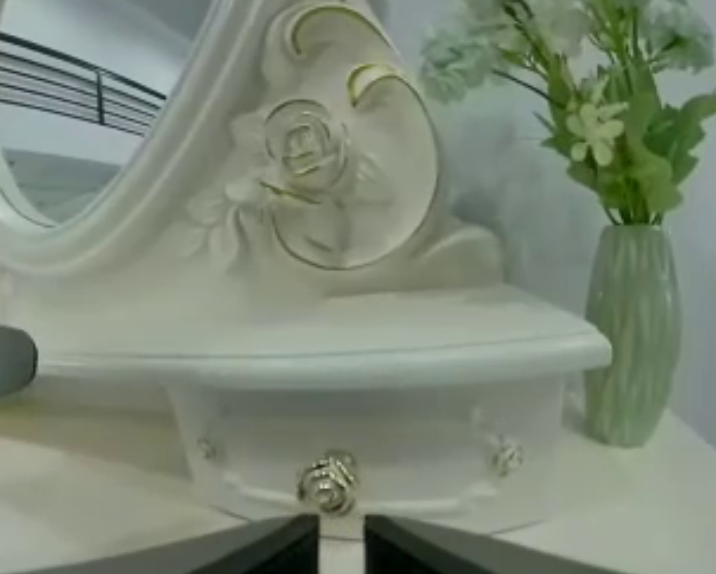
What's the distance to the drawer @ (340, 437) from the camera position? 11.5cm.
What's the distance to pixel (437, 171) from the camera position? 21.1cm.
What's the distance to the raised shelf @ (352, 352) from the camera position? 10.2cm.
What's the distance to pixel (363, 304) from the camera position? 19.2cm.
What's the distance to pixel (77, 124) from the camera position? 322.0cm.
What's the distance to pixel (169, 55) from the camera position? 399.9cm.
